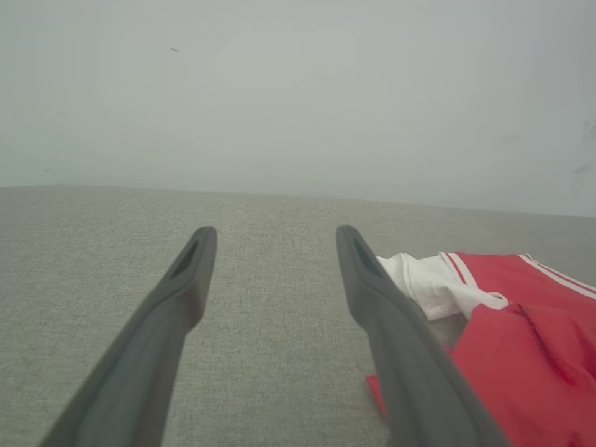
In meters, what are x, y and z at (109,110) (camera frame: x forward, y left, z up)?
(0.517, 0.338, 0.203)

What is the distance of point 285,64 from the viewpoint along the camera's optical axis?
1.655ft

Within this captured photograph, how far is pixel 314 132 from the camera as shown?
57.5 cm

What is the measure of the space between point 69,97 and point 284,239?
1.587 ft

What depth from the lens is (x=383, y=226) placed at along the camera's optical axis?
37.8cm

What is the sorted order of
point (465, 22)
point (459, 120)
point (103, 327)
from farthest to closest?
point (459, 120) > point (465, 22) > point (103, 327)

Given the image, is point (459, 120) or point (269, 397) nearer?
point (269, 397)

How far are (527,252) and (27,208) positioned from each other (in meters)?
0.599

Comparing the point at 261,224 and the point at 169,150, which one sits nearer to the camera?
the point at 261,224

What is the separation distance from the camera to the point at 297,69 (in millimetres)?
511

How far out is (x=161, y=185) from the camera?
0.604 m

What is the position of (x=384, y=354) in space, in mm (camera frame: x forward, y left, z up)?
(70, -19, -30)

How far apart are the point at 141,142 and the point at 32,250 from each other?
332mm

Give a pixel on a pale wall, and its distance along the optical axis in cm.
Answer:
[290,92], 53.0 cm

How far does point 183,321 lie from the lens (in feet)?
0.249

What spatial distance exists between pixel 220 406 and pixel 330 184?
50.9cm

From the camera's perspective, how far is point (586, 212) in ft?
2.447

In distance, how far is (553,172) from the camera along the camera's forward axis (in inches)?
26.50
